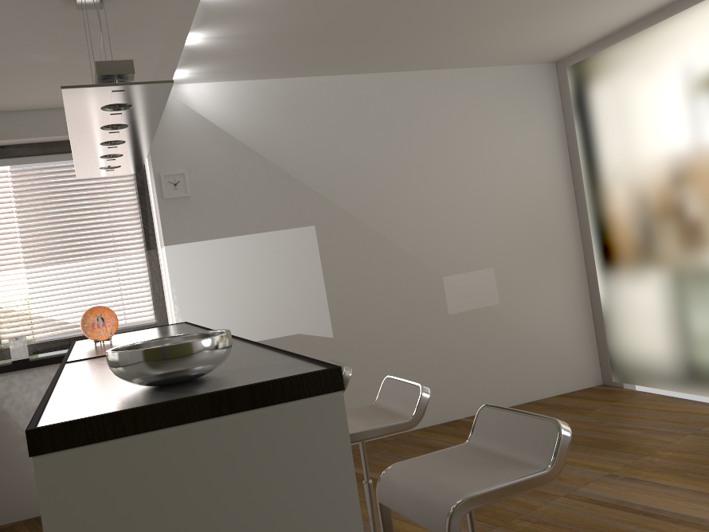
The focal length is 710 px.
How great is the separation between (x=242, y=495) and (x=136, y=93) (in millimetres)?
1327

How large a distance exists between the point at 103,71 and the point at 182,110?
2863mm

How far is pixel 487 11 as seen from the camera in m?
4.36

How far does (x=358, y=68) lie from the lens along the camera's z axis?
17.2 ft

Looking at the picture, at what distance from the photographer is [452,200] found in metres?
5.61

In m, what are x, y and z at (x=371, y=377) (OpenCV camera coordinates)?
(0.13, 0.84, 5.32)

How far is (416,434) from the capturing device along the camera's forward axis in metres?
5.29

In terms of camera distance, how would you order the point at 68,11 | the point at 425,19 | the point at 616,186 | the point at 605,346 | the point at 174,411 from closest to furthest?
the point at 174,411, the point at 68,11, the point at 425,19, the point at 616,186, the point at 605,346

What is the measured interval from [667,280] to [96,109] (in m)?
4.27

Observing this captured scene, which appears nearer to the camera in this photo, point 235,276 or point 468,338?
point 235,276

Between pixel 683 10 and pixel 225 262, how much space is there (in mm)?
3520

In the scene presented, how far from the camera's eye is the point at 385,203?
541cm

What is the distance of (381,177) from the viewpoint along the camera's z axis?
5.41 metres

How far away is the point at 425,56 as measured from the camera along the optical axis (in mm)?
5166

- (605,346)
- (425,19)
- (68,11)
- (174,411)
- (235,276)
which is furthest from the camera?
(605,346)

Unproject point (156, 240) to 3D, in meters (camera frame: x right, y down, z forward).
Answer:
(-1.50, -0.19, 5.33)

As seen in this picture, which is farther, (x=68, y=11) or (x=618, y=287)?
(x=618, y=287)

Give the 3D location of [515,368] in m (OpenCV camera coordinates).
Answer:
(1.30, 0.83, 5.75)

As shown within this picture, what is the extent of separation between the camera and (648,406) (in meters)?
5.13

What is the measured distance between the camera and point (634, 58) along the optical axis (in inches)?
203

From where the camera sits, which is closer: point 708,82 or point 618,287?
point 708,82

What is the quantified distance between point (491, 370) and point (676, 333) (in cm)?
138

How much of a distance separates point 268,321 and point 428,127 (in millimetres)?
1976
